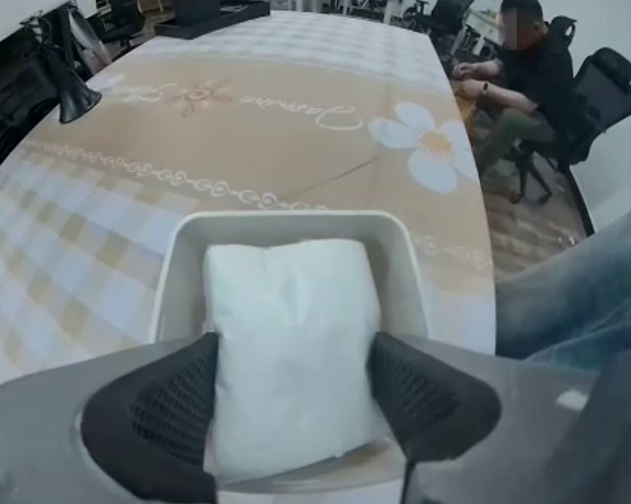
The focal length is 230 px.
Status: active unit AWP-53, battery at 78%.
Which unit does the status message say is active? The active unit is AWP-53.
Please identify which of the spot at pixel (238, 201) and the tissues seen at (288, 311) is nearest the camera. The tissues seen at (288, 311)
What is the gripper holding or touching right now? It has a white, soft-looking rectangular bundle between its two fingers.
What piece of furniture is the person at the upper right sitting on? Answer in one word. Chair
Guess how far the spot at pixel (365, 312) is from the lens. About 10 centimetres
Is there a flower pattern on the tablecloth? Yes, there is.
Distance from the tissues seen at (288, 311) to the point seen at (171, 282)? About 6 centimetres
